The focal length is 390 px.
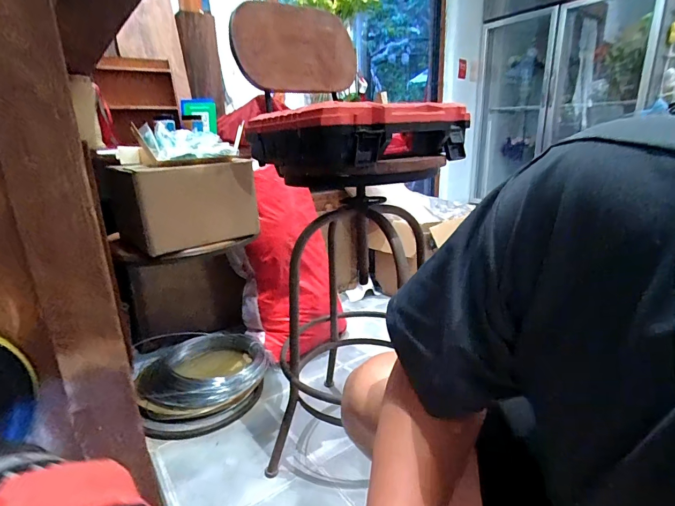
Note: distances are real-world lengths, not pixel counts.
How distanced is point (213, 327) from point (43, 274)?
4.771 ft

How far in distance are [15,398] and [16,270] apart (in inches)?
2.58

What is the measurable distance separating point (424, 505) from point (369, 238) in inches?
58.17

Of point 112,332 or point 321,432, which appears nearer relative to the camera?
point 112,332

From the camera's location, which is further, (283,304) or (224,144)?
(283,304)

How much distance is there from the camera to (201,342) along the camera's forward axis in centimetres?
136.8

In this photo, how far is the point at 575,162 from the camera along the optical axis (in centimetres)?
20.5

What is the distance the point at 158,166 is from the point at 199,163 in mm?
87

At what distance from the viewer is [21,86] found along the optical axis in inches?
6.91

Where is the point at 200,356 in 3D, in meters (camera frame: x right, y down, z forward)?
(-0.469, 0.355, 1.322)

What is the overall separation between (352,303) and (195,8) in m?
1.600

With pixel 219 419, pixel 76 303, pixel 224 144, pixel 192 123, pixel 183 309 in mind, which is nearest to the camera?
pixel 76 303

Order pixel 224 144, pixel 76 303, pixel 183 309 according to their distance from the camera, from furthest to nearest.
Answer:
pixel 183 309 > pixel 224 144 > pixel 76 303

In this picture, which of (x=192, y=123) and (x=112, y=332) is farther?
(x=192, y=123)

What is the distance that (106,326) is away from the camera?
0.220 m

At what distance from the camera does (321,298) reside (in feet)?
4.517

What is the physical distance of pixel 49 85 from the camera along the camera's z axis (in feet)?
0.594

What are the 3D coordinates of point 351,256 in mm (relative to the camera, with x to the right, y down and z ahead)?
(68, 17, 1851)

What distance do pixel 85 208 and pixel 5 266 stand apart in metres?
0.044

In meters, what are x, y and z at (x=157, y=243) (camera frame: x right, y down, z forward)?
(-0.439, -0.023, 0.942)

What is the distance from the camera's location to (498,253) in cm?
24.9

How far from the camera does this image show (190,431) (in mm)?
1055

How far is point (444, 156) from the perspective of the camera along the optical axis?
75.3 centimetres
